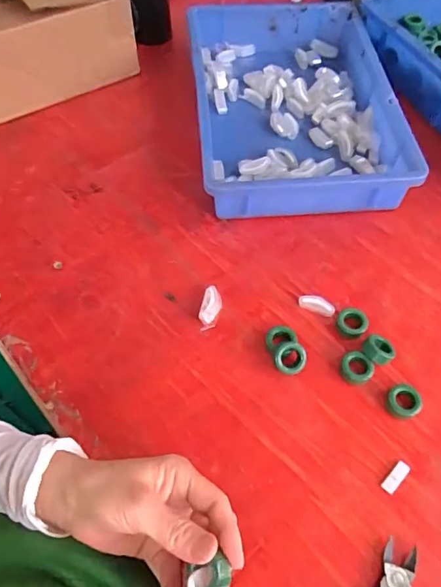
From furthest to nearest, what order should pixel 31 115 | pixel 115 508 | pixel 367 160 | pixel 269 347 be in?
pixel 31 115 → pixel 367 160 → pixel 269 347 → pixel 115 508

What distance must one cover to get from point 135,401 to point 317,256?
0.246m

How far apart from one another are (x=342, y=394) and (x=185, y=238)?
240mm

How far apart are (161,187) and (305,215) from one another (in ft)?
0.571

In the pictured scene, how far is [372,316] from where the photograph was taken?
1.564 feet

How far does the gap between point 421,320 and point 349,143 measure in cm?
25.9

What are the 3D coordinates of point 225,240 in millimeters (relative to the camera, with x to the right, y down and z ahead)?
(6, -57, 541)

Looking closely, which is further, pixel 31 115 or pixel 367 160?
pixel 31 115

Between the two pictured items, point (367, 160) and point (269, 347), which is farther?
point (367, 160)

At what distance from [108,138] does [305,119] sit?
263 mm

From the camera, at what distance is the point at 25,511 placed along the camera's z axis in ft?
1.055

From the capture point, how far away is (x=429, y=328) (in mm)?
473

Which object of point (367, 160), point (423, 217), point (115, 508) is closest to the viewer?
point (115, 508)

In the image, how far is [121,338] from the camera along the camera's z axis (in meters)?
0.473

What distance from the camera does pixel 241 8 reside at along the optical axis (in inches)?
28.56

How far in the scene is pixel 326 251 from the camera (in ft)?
1.728

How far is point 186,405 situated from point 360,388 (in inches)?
6.41

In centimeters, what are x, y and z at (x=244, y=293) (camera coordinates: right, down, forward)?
(2.6, 0.2, 49.7)

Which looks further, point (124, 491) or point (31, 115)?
point (31, 115)

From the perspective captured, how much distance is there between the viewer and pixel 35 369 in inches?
17.99

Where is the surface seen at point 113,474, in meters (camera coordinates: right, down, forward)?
(-0.073, 0.125, 0.322)

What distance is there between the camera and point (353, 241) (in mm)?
533

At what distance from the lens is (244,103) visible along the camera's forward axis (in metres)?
0.683
